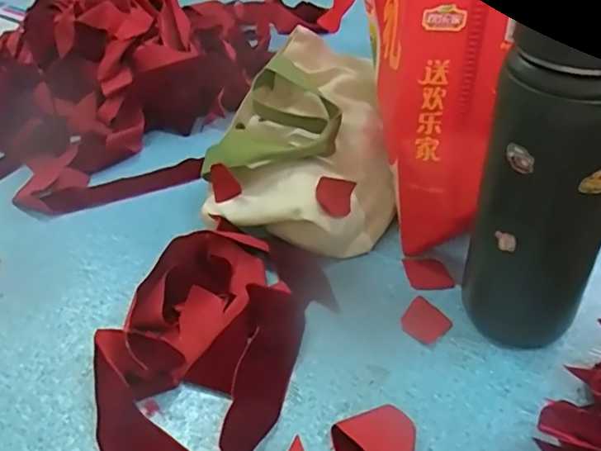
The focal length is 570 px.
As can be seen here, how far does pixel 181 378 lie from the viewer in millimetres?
409

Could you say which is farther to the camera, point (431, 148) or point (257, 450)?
point (431, 148)

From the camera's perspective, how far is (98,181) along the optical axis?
2.028ft

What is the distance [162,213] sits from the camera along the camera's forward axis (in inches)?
22.12

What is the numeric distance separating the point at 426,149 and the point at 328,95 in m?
0.14

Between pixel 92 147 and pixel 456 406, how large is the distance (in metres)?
0.48

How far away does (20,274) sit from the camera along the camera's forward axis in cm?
51.8

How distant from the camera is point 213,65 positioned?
0.68 m

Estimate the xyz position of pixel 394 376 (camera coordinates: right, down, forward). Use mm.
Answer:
(67, 107, 404)

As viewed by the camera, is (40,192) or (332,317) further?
(40,192)

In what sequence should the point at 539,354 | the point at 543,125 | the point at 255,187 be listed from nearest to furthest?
1. the point at 543,125
2. the point at 539,354
3. the point at 255,187

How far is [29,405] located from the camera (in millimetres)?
404

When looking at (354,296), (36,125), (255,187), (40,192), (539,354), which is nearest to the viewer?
(539,354)

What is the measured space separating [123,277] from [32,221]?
14.7cm

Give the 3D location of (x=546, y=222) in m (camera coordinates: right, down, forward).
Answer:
(0.158, -0.002, 0.365)

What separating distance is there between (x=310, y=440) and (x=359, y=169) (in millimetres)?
236

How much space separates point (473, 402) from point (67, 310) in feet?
1.08

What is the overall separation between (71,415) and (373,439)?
0.687 ft

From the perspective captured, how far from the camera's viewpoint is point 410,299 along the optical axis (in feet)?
1.50

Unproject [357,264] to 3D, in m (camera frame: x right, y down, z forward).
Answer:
(0.049, 0.034, 0.492)

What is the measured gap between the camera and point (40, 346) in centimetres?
44.5

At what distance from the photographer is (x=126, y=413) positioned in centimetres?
38.5
